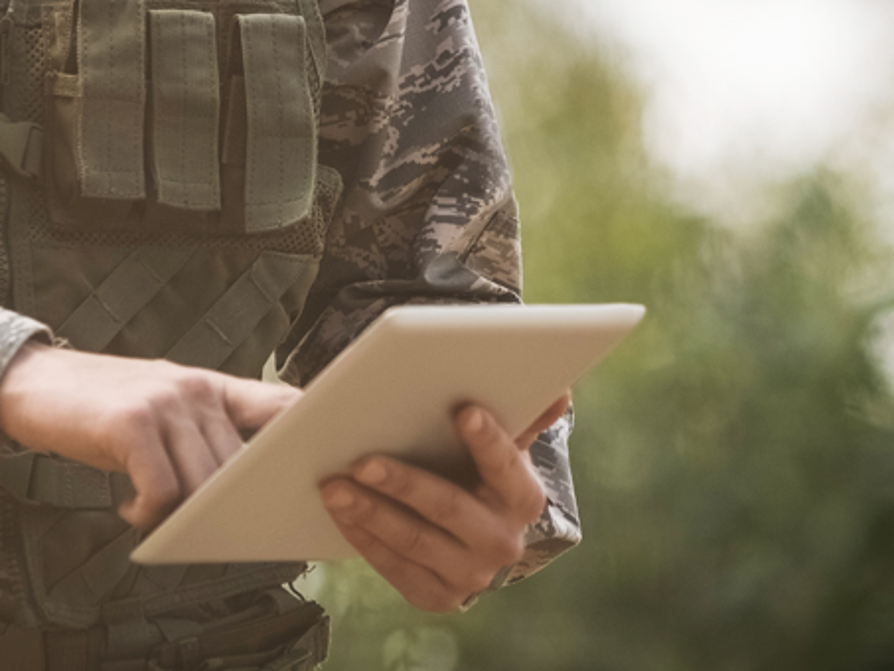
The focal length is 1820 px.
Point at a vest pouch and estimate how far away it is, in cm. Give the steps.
Position in the image: (269, 125)
Endpoints: (267, 231), (273, 14)
Size in pixels = sqrt((273 - 267)**2 + (231 - 14)**2) = 217 px
True size ~ 14.2 cm
Depth = focal length * true size / size in pixels = 1820 * 14.2 / 217 = 119.1 cm
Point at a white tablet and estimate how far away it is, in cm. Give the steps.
Position in the image: (385, 419)
Endpoints: (137, 561), (642, 308)
Size in pixels = sqrt((642 - 137)**2 + (561 - 308)**2) = 565 px
True size ~ 25.4 cm
Depth = focal length * true size / size in pixels = 1820 * 25.4 / 565 = 81.8 cm
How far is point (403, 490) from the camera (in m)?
0.850
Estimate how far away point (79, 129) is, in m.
1.127
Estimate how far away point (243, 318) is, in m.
1.172
